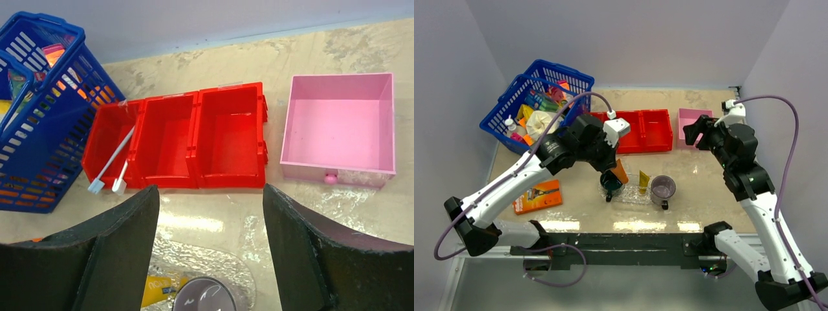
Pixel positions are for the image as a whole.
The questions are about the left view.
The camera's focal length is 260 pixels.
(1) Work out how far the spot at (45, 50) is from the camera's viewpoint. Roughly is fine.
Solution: approximately 22 inches
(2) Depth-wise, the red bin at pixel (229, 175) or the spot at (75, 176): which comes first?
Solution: the red bin at pixel (229, 175)
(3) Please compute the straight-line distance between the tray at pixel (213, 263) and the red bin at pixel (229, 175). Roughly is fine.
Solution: approximately 6 inches
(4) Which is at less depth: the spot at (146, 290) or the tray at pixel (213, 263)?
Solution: the spot at (146, 290)
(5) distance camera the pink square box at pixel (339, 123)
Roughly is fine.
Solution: approximately 18 inches
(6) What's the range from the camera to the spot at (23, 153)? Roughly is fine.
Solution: approximately 19 inches
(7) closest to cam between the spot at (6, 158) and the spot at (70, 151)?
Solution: the spot at (6, 158)
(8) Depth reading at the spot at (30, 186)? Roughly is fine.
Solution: approximately 20 inches
